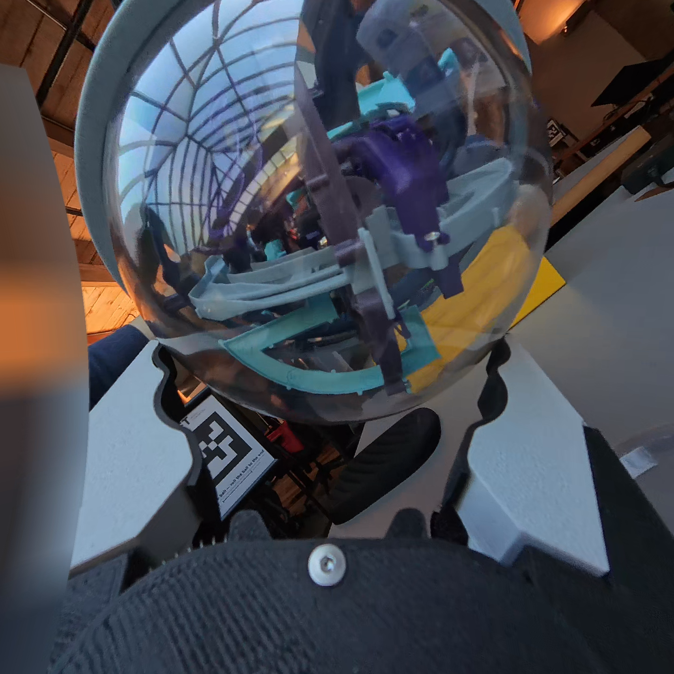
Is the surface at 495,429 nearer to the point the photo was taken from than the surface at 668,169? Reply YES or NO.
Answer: YES
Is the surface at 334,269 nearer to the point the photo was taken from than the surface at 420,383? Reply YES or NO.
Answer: YES
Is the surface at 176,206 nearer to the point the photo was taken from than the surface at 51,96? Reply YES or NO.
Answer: YES
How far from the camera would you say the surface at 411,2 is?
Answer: 7.6 centimeters
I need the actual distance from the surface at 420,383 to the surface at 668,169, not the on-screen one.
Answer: 64.2 centimeters
